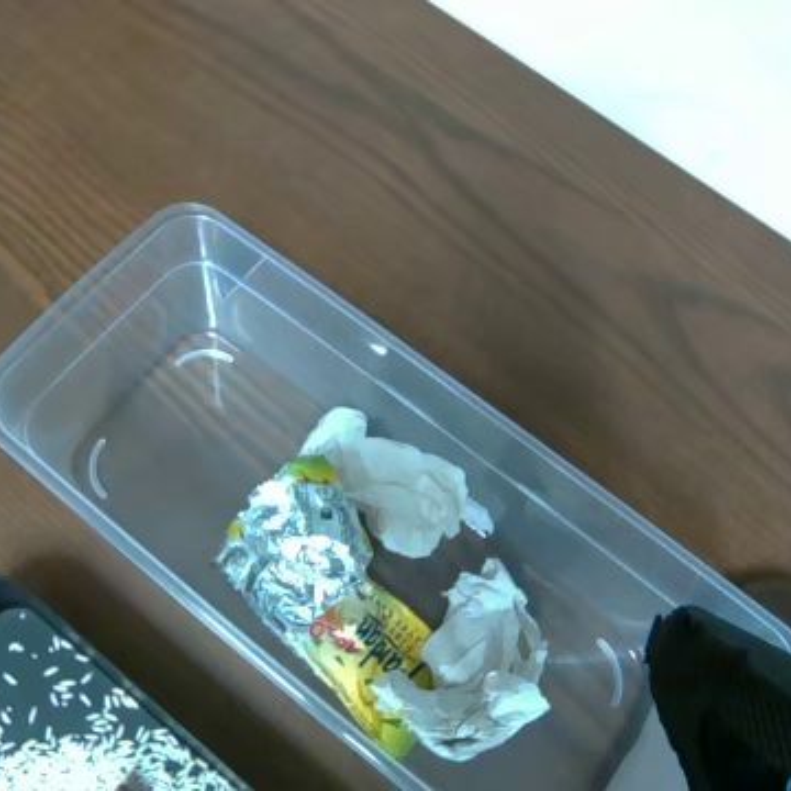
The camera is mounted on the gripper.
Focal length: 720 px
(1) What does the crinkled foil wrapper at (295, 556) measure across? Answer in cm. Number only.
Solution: 6.5
